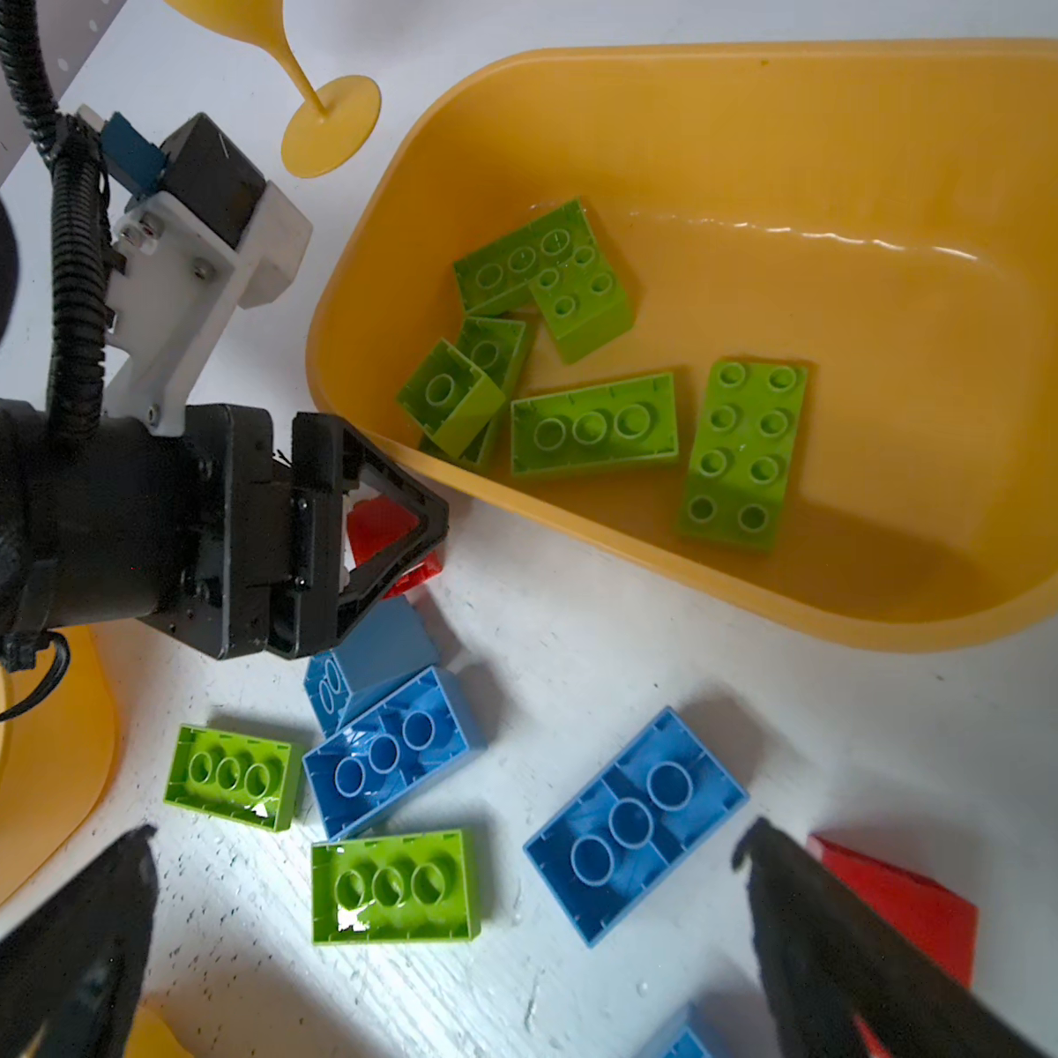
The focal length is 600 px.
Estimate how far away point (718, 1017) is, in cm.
17.7
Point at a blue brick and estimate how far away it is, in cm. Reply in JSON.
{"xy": [388, 648], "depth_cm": 23.0}
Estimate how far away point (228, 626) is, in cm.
15.8
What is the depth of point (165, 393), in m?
0.168
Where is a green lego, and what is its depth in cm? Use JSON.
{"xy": [394, 887], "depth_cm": 21.9}
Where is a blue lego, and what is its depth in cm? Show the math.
Position in the image: (652, 806)
Edges: (555, 896), (708, 752)
Apparent size = √((708 - 555)² + (896 - 752)²) = 210 px
True size ≈ 6.3 cm
Depth = focal length × true size / apparent size = 600 × 6.3 / 210 = 18.0 cm
